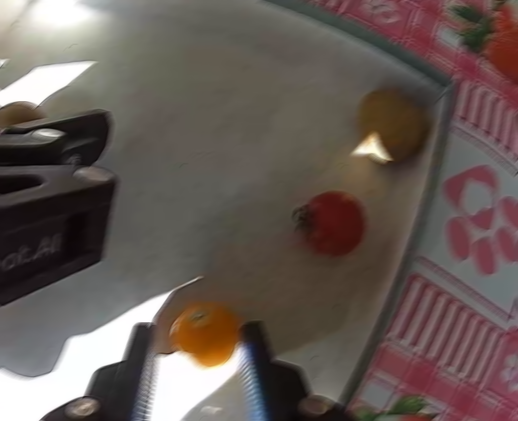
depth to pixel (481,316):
5.3in
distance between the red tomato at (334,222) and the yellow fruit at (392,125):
1.7in
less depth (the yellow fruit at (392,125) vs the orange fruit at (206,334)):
The orange fruit
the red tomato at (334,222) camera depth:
4.8in
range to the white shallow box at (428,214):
4.4in
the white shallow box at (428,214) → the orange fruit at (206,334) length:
3.0in
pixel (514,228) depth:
5.7in
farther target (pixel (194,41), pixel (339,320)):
Pixel (194,41)
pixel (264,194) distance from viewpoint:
5.4in
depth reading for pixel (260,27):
5.5in
